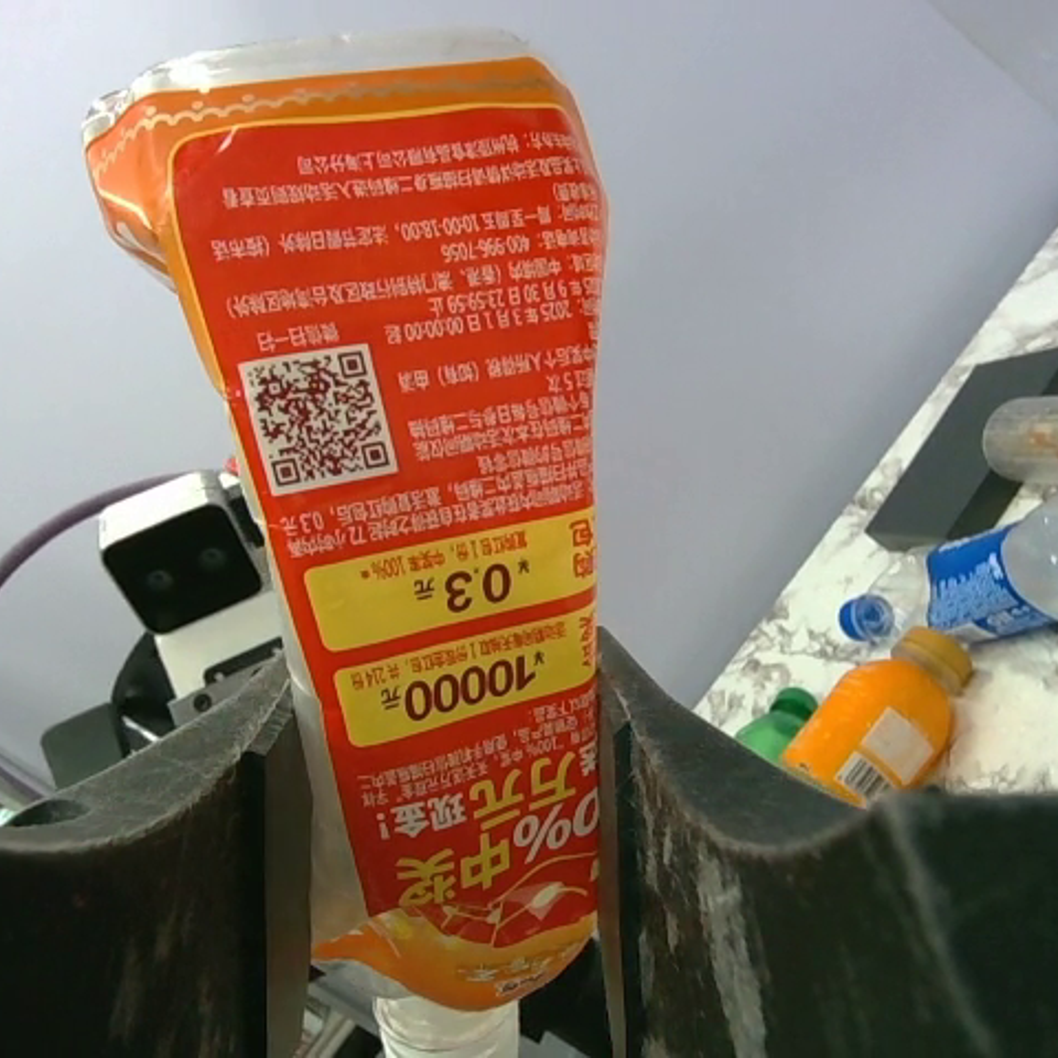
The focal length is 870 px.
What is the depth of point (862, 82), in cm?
76.7
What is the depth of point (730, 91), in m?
0.76
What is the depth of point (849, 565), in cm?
69.3
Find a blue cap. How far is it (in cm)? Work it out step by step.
Location: (865, 618)
Endpoints: (838, 618), (893, 618)
Apparent size = 893 - 838 = 55 px
True size ~ 3.7 cm
Distance = focal length * true size / apparent size = 870 * 3.7 / 55 = 58.5 cm
